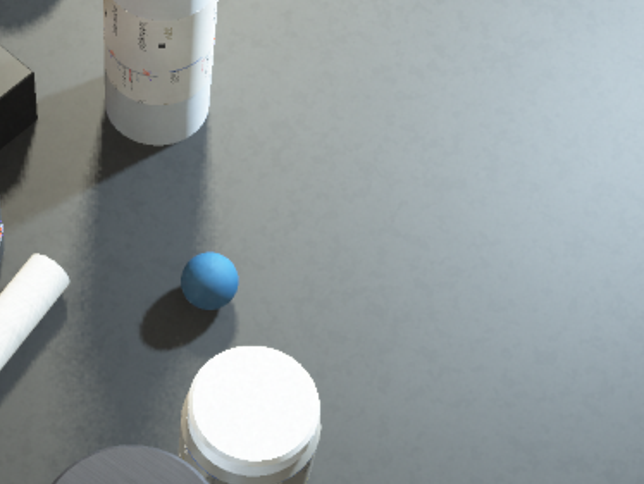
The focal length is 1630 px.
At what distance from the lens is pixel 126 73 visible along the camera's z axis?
872 millimetres

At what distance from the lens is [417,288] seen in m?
0.896

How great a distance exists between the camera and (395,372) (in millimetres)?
868

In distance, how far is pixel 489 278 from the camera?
0.904m

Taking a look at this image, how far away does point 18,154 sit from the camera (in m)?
0.911

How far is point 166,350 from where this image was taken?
2.823ft
